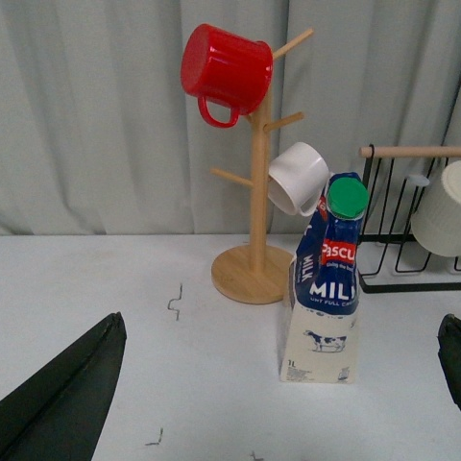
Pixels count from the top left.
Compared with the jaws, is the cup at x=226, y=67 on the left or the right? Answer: Left
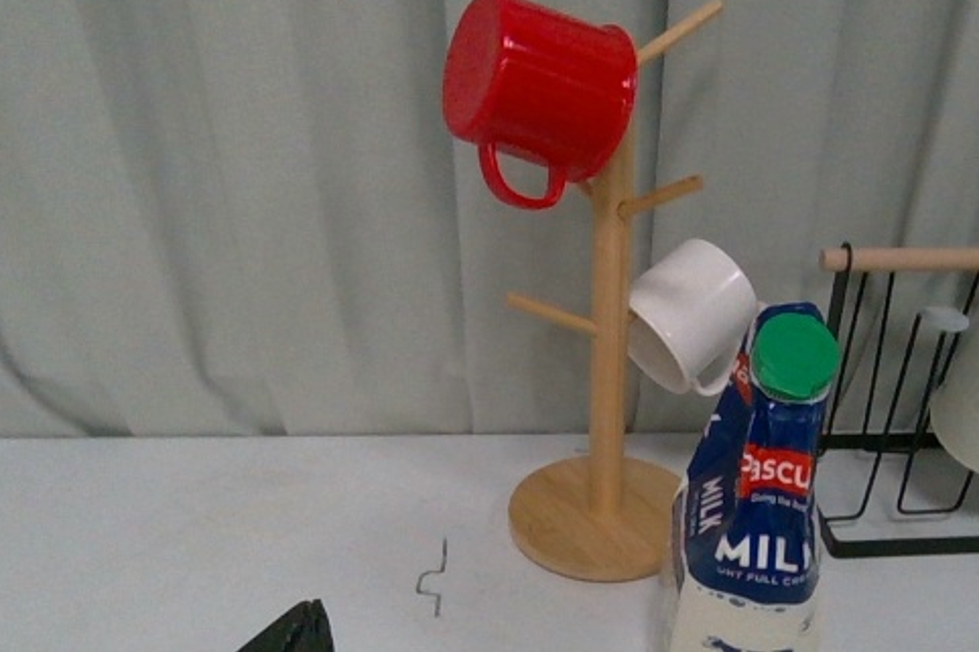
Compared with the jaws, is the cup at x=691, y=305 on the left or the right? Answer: Right
